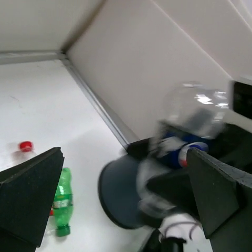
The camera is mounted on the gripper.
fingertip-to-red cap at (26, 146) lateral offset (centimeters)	25.2 left
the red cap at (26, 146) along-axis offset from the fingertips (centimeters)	20.0
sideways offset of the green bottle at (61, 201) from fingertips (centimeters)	16.0 left
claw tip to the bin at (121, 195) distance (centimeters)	44.1
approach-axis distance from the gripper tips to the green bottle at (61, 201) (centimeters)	8.7
